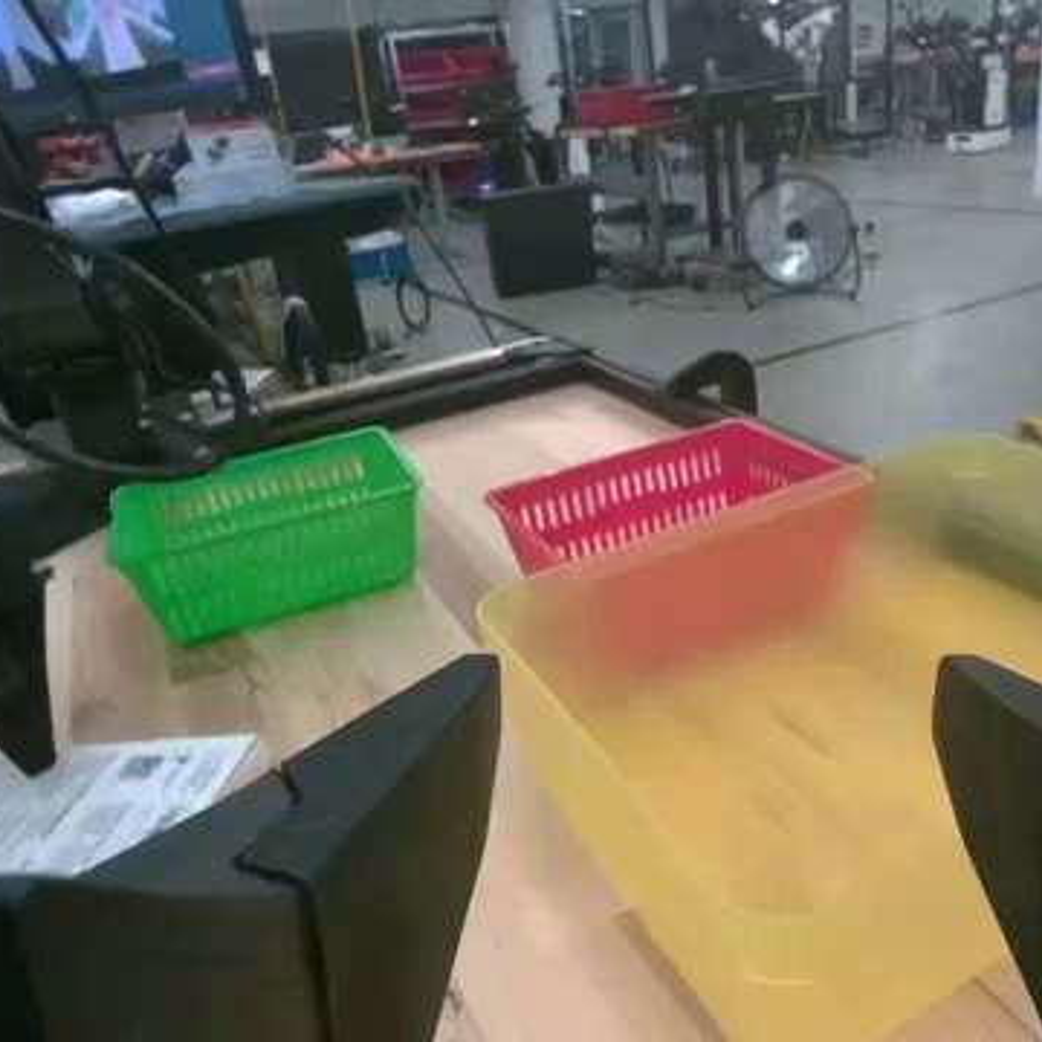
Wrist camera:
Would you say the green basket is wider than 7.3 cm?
Yes

